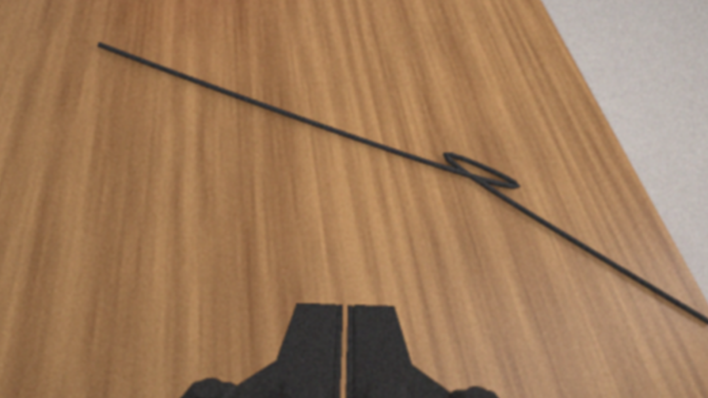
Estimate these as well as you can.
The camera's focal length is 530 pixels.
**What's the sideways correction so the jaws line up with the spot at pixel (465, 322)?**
51 mm to the right

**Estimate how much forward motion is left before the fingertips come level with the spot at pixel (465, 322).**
97 mm

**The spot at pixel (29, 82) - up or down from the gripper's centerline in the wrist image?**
up

